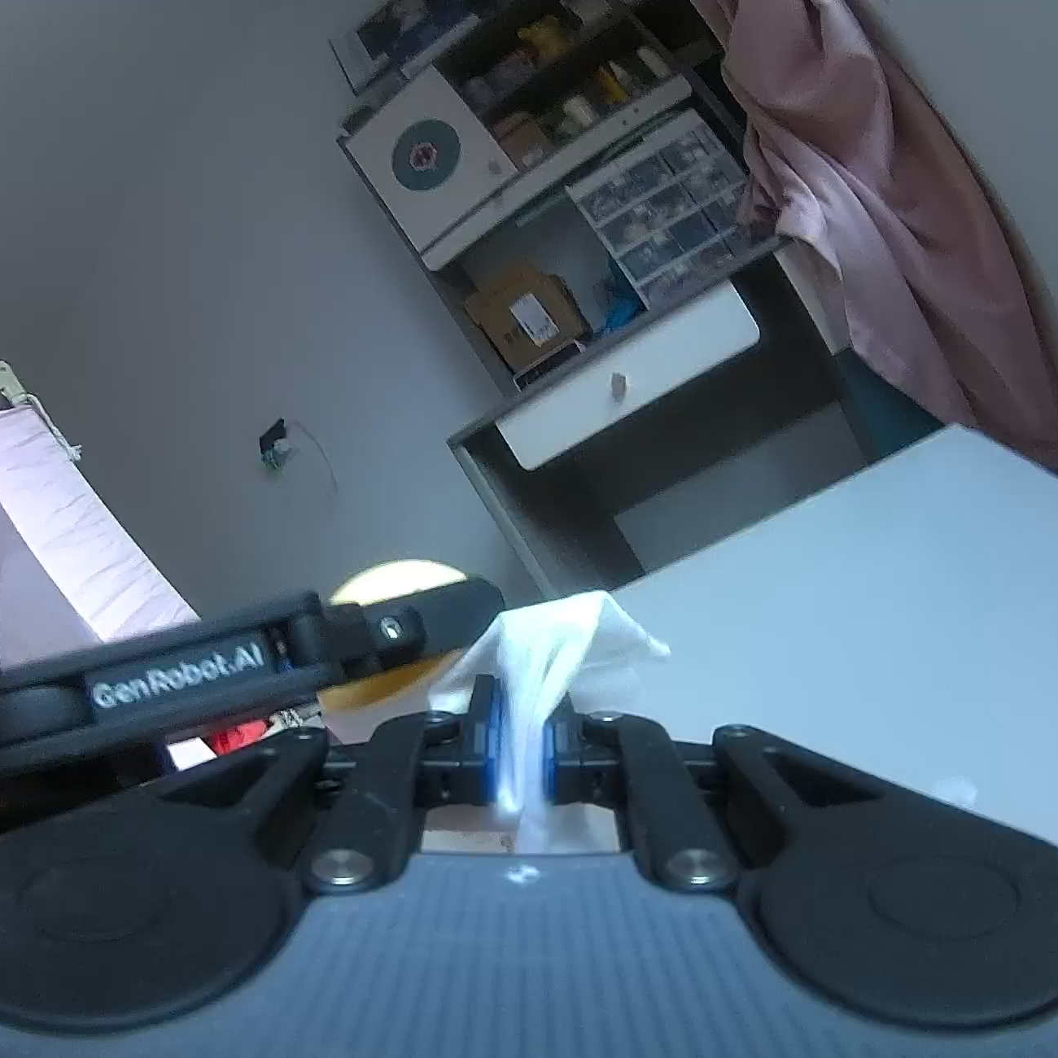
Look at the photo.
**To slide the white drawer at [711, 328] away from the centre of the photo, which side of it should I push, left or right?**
Left.

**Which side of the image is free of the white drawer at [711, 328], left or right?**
Left.

